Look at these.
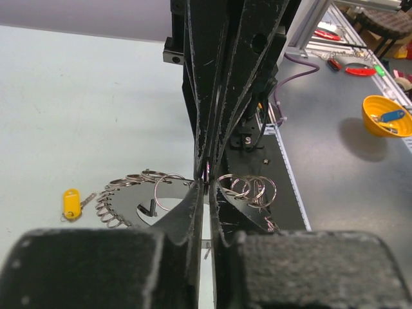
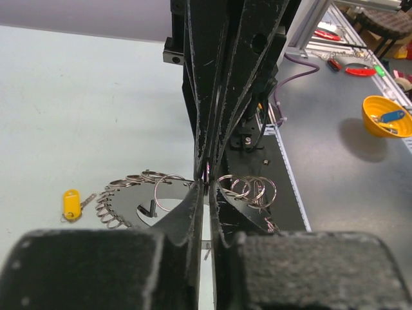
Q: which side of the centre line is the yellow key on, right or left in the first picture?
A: left
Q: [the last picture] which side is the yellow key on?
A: left
